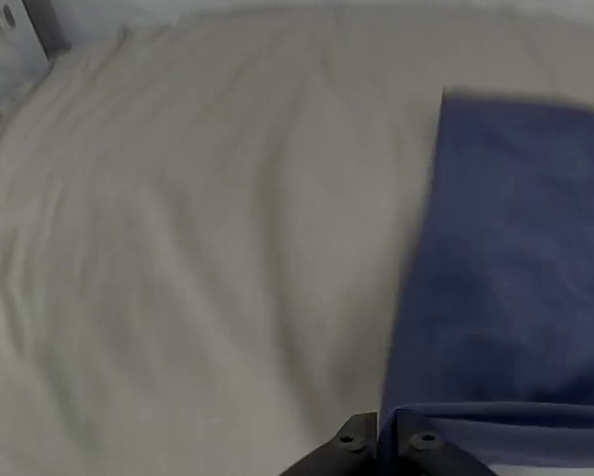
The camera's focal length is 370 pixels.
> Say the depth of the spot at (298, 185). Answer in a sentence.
Seen from the camera, the spot at (298, 185) lies at a depth of 9.0in.
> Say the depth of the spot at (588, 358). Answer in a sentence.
Seen from the camera, the spot at (588, 358) lies at a depth of 5.0in.
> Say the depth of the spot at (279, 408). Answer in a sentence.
Seen from the camera, the spot at (279, 408) lies at a depth of 6.0in.
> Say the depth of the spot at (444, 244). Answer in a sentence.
Seen from the camera, the spot at (444, 244) lies at a depth of 7.0in.
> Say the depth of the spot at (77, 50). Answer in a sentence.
Seen from the camera, the spot at (77, 50) lies at a depth of 22.4in.
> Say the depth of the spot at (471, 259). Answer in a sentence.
Seen from the camera, the spot at (471, 259) lies at a depth of 6.6in.
